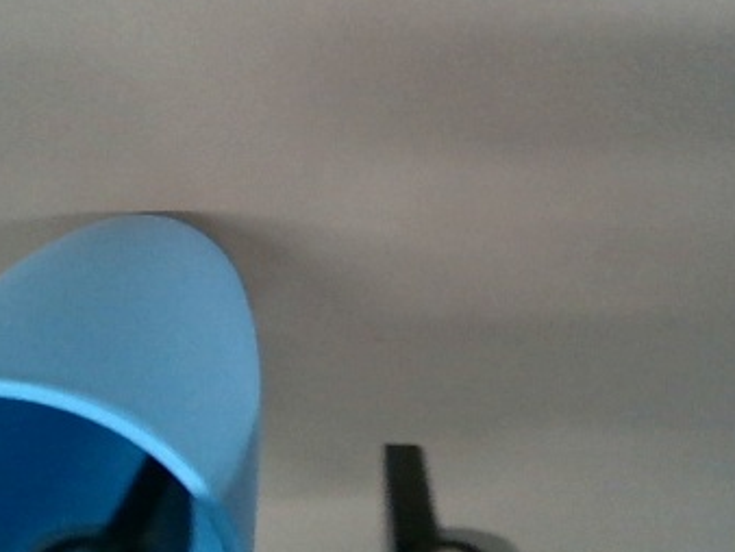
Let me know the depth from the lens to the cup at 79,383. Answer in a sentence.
From where the picture was taken, the cup at 79,383 is about 13.3 cm away.
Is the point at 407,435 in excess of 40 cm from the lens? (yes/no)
No
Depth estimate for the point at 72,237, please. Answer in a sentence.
The estimated depth of the point at 72,237 from the camera is 21.2 cm.
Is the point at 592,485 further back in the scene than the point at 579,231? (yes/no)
Yes
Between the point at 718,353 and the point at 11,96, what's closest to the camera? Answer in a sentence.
Measured from the camera, the closer of the point at 718,353 and the point at 11,96 is the point at 11,96.
